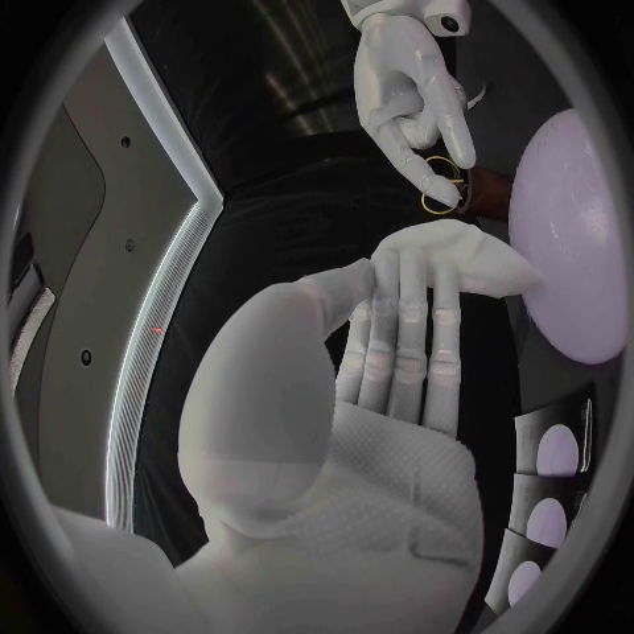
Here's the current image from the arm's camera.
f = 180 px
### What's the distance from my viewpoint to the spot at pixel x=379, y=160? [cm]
93.0 cm

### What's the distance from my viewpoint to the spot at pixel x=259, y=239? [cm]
103.6 cm

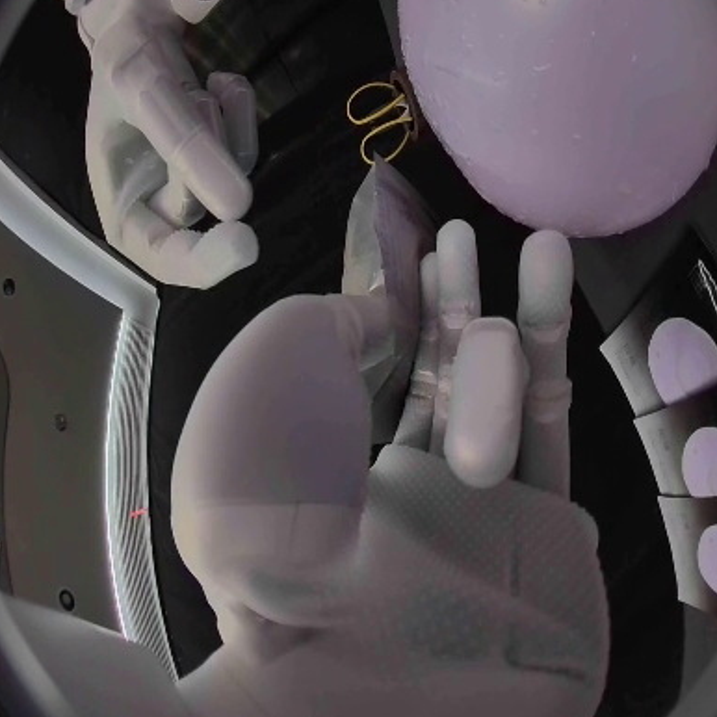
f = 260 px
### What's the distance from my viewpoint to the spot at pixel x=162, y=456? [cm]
104.4 cm

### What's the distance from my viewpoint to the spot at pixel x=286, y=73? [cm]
73.2 cm

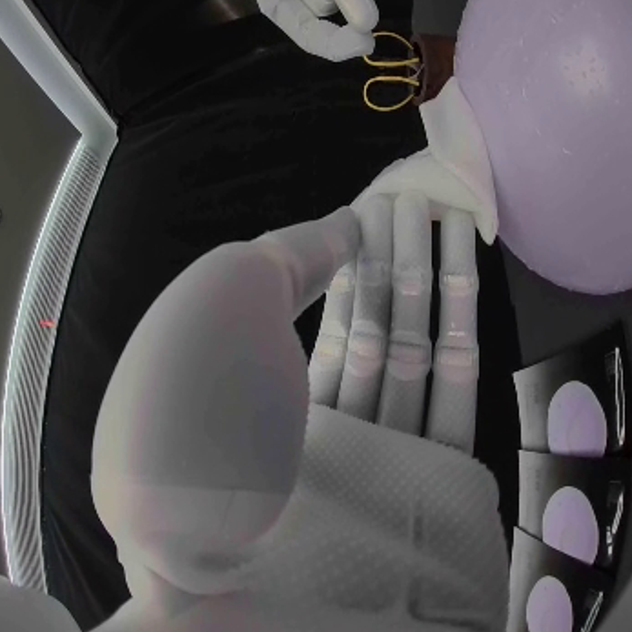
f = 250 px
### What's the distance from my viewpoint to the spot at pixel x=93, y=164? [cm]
98.6 cm

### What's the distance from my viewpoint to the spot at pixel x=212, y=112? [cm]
90.7 cm

